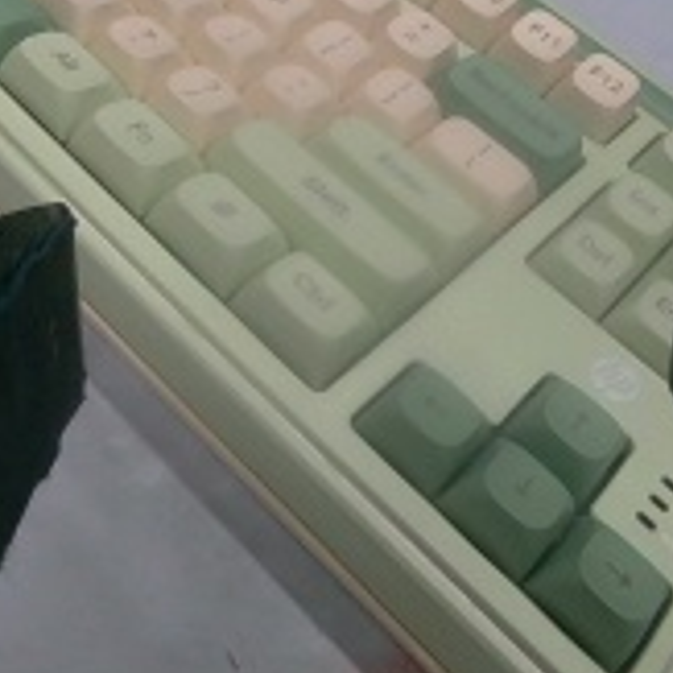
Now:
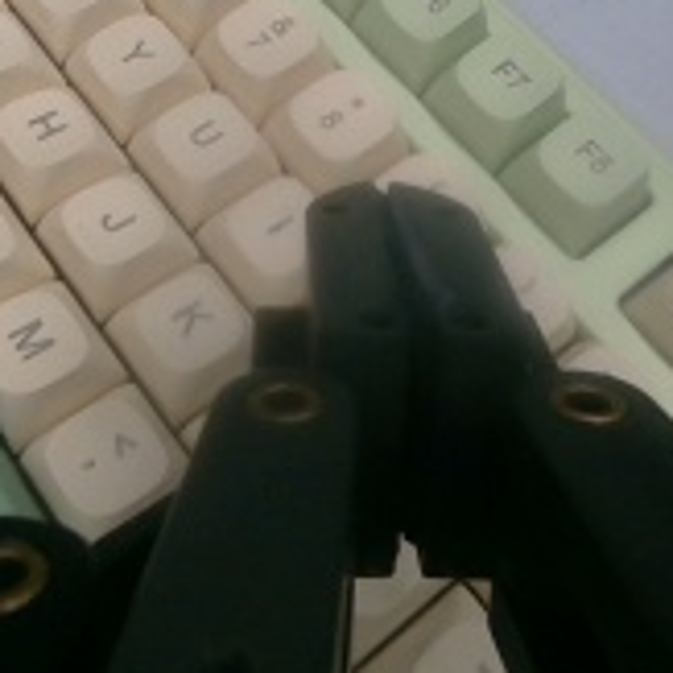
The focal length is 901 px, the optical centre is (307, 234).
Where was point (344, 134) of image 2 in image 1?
out of view
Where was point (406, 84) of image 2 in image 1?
out of view
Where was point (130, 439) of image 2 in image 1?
out of view
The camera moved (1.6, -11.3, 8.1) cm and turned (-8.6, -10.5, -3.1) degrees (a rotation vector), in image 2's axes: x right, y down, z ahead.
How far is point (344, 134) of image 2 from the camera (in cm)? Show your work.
In image 1: out of view, so can't triangulate
Estimated depth: about 13.7 cm
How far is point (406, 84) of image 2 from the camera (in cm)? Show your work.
In image 1: out of view, so can't triangulate
Estimated depth: about 15.1 cm
